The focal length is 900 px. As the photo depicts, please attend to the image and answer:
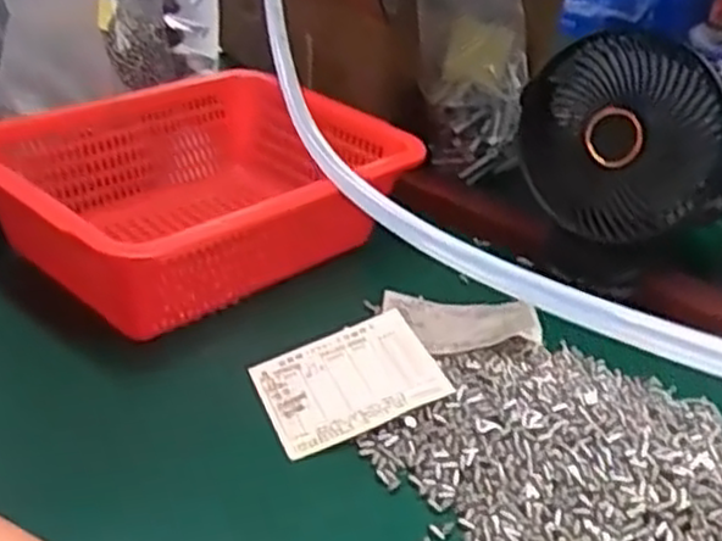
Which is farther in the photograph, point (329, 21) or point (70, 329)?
point (329, 21)

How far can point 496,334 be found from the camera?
2.035 feet

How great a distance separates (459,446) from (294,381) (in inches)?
4.68

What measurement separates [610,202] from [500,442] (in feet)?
0.851

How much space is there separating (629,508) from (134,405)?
1.095 ft

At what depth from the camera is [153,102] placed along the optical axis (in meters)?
0.781

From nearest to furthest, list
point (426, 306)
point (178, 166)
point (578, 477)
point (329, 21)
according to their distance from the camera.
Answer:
point (578, 477), point (426, 306), point (178, 166), point (329, 21)

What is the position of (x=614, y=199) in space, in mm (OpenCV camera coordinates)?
(196, -55, 709)

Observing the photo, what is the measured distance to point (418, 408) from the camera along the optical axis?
55.9 cm

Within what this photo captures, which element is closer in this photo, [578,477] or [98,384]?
[578,477]

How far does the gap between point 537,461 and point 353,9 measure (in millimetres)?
537

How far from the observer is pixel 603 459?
0.524 meters

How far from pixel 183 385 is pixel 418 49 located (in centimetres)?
43.3

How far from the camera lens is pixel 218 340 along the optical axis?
632mm

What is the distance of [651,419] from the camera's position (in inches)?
22.22

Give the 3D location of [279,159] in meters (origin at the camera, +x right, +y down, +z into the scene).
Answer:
(-0.080, -0.110, 0.887)

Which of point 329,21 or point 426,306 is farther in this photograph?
point 329,21

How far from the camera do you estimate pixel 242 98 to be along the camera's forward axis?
84.1 cm

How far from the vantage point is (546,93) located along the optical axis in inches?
27.11

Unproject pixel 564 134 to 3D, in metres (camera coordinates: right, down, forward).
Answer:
(0.155, -0.104, 0.700)

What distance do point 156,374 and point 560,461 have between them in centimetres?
27.8

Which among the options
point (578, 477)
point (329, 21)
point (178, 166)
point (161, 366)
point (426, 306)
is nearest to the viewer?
point (578, 477)

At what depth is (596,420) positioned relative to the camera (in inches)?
21.47
